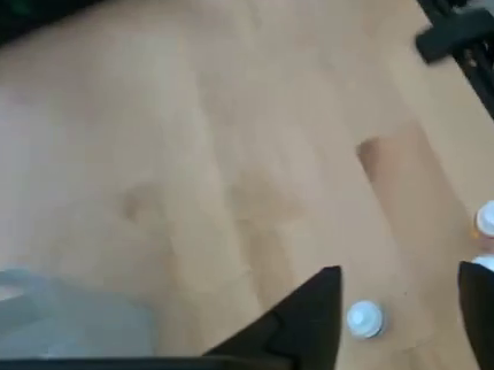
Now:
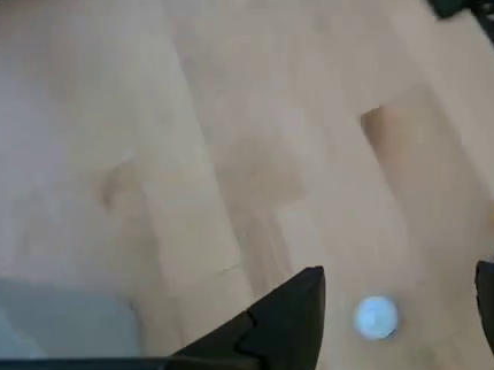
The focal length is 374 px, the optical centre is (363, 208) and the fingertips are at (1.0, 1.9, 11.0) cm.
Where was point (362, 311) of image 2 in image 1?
[352, 313]
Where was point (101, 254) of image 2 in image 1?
[123, 263]
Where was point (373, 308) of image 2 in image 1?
[362, 311]
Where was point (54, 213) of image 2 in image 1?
[82, 225]
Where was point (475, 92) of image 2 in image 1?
[456, 127]
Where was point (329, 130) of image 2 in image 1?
[328, 158]
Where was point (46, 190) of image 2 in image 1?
[75, 204]
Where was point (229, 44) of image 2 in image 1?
[241, 81]
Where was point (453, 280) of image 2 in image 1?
[434, 286]
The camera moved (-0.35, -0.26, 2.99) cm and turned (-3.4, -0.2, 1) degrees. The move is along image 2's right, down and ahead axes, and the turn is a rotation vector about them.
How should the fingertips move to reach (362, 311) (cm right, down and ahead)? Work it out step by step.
Same point in image 1: (352, 313)
Lens distortion: small
Without the rotation = (352, 313) rotated by (3.4, 0.2, -1) degrees = (355, 290)
Disparity in y = 290 - 311 = -21 px
Pixels from centre = 290 - 208 = 82 px
Depth = (focal length × move down - pixels from centre × move ahead) / disparity = (374 × (-0.26) - 82 × 2.99) / (-21) = (-97.24 - 245.18) / (-21) = -342.42 / (-21) = 16.3 cm
Right of the camera = (x - centre x) × depth / focal length = (362 - 363) × 16.3 / 374 = 0.0 cm
Down from the camera = (y - centre y) × depth / focal length = (311 - 208) × 16.3 / 374 = 4.5 cm
Offset = (right, down, depth) - fingertips = (0.0, 4.5, 16.3) - (1.0, 1.9, 11.0) = (-1.0, 2.6, 5.3) cm
Would the fingertips close on that exact spot? no
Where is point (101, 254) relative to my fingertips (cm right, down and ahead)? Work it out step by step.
Same point in image 1: (123, 263)
Lens distortion: small
Without the rotation = (123, 263) rotated by (3.4, 0.2, -1) degrees = (127, 245)
Disparity in x = 127 - 101 = 26 px
Pixels from centre = 127 - 363 = -236 px
Depth = (focal length × move right - pixels from centre × move ahead) / disparity = (374 × (-0.35) - (-236) × 2.99) / 26 = (-130.9 - (-705.64)) / 26 = 574.74 / 26 = 22.1 cm
Right of the camera ≈ -15.7 cm
Down from the camera ≈ 2.7 cm
Offset = (right, down, depth) - fingertips = (-15.7, 2.7, 22.1) - (1.0, 1.9, 11.0) = (-16.7, 0.8, 11.1) cm
Would the fingertips close on that exact spot? no
